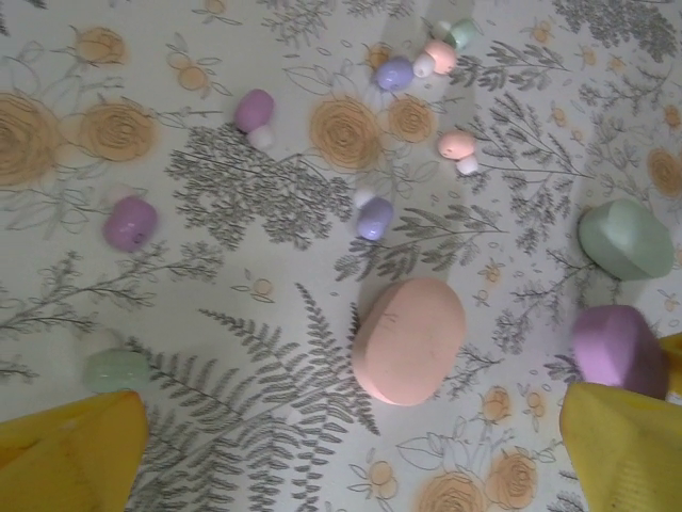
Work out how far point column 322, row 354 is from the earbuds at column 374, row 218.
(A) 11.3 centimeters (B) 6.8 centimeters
(B) 6.8 centimeters
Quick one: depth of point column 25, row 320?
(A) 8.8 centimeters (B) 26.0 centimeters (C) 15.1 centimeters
(C) 15.1 centimeters
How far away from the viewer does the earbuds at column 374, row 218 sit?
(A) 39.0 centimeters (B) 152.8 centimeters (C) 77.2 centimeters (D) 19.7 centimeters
(D) 19.7 centimeters
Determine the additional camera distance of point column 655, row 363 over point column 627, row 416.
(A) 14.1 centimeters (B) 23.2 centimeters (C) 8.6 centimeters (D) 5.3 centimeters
(A) 14.1 centimeters
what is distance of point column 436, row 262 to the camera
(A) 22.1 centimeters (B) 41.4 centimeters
(A) 22.1 centimeters
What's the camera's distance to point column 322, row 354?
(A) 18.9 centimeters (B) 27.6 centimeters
(A) 18.9 centimeters
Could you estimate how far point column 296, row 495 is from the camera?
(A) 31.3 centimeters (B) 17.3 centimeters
(B) 17.3 centimeters
